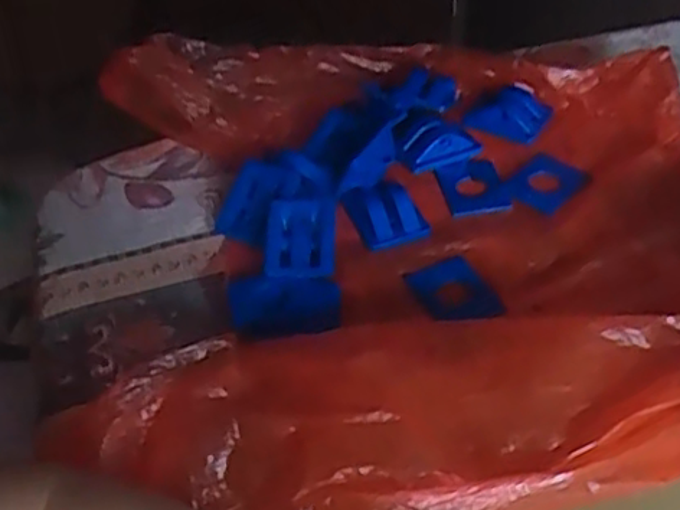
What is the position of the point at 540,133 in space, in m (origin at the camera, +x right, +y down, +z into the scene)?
(0.118, -0.072, 0.505)

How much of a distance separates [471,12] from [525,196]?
29.96 inches

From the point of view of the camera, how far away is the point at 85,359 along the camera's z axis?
39.5 centimetres

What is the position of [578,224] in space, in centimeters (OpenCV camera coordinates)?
(12.2, -1.6, 44.0)

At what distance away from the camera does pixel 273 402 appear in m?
0.338

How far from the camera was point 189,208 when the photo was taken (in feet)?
1.554

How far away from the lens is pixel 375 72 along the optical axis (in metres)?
0.552

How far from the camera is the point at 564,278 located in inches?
16.07

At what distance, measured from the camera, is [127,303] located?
0.423 meters

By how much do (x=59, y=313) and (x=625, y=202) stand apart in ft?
0.984

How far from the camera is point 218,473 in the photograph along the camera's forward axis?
1.062 ft

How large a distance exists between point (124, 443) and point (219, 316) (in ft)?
0.292

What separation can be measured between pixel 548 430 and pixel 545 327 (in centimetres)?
4.7

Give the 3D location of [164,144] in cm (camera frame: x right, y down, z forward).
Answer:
(-11.0, -6.9, 52.0)

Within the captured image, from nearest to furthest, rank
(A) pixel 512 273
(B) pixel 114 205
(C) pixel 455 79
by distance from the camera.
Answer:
(A) pixel 512 273, (B) pixel 114 205, (C) pixel 455 79

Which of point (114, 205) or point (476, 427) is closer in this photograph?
point (476, 427)

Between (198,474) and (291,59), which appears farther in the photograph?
(291,59)

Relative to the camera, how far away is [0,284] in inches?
64.97

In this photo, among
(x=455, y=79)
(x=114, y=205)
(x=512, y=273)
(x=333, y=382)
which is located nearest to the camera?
(x=333, y=382)

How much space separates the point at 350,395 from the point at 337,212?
0.464 ft

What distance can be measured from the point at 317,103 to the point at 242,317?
0.632ft

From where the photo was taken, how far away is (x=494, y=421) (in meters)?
0.322

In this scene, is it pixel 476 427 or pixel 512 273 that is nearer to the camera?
pixel 476 427
